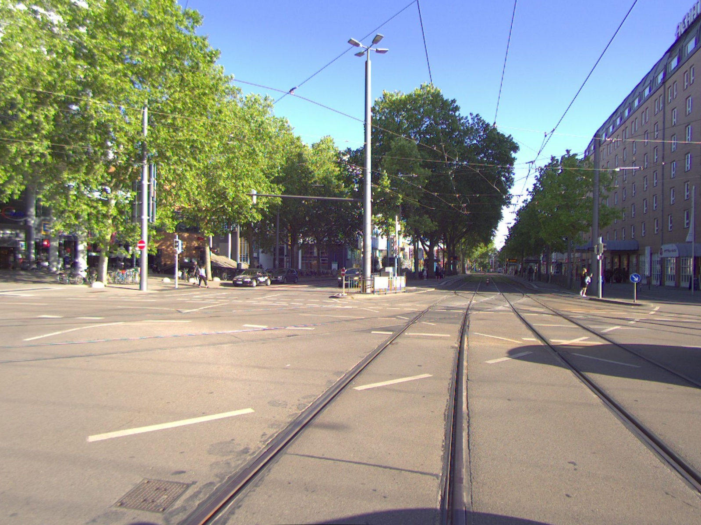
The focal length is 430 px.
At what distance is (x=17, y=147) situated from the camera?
23.8 metres

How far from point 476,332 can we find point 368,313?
471 centimetres

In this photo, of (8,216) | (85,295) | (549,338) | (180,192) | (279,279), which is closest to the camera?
(549,338)

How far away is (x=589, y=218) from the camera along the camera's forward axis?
3147 cm

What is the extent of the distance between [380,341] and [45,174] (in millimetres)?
28643

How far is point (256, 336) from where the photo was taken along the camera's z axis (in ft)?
30.7

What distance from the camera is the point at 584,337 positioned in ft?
33.0

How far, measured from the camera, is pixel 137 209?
88.1ft

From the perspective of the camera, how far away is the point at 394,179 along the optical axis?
121 ft

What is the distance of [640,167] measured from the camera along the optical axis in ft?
189

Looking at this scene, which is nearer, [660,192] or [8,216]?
[8,216]

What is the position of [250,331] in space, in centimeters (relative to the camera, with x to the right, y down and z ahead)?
(-238, 158, 1007)

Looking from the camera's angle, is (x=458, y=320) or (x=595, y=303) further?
(x=595, y=303)

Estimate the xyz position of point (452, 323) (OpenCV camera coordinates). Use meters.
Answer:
(2.85, 1.66, 12.30)

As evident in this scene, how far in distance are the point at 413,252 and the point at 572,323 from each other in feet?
114

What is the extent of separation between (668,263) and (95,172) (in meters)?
56.9

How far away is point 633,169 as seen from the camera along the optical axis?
5966 cm

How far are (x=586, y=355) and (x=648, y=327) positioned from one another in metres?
5.59

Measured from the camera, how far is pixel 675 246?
41060mm

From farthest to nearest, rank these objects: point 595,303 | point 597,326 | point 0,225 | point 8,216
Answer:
1. point 8,216
2. point 0,225
3. point 595,303
4. point 597,326

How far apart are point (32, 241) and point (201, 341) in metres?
53.5

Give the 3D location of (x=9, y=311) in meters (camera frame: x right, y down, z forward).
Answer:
(-10.89, 1.51, 13.15)

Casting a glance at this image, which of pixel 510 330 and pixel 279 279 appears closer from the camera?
pixel 510 330
